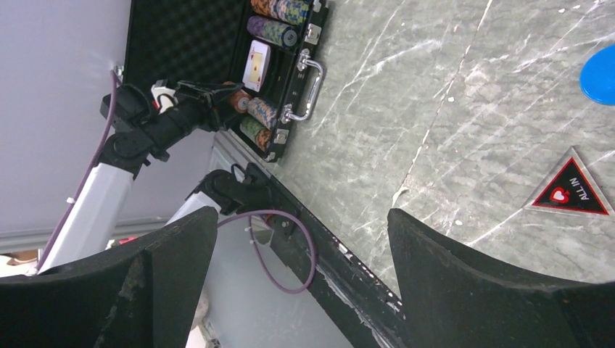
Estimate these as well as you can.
finger-to-red triangle at 570,190 gap (millimetres) = 272
